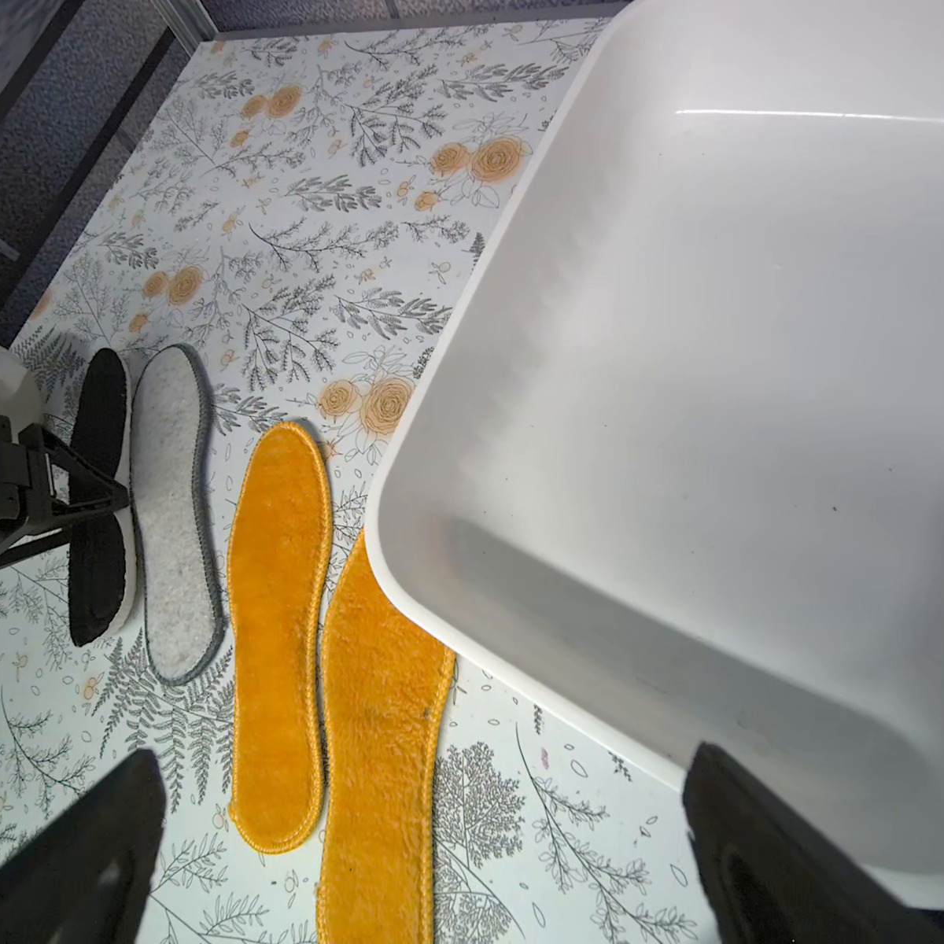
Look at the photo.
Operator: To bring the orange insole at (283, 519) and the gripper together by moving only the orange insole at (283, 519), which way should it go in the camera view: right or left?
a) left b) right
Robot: b)
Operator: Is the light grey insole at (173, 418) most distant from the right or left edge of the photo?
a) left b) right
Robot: b)
